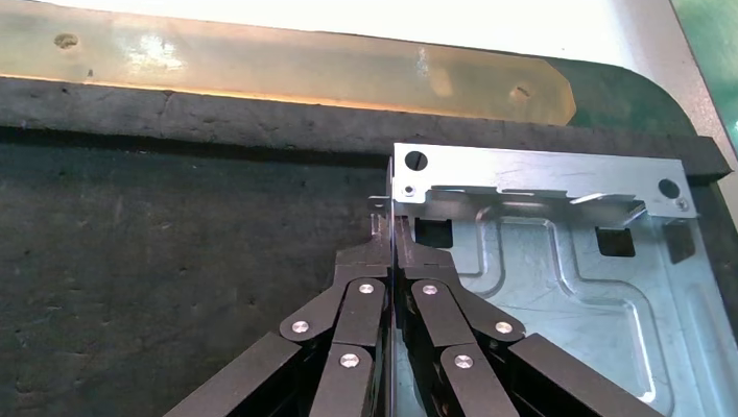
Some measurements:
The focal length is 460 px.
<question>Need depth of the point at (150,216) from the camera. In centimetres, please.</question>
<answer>~14.5 centimetres</answer>
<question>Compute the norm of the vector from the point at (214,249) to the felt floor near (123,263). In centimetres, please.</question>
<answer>~2.7 centimetres</answer>
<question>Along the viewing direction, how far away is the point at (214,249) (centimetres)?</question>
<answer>~14.4 centimetres</answer>
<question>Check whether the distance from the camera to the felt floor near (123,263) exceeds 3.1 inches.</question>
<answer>Yes</answer>
